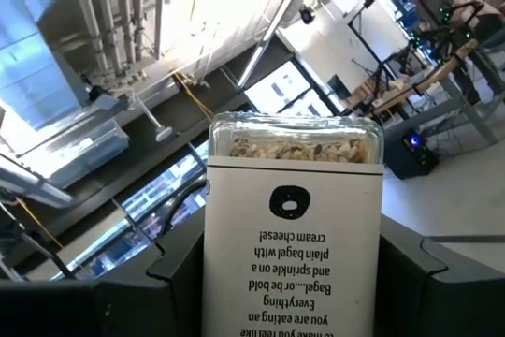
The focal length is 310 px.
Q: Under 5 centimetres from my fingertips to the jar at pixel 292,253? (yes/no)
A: Yes
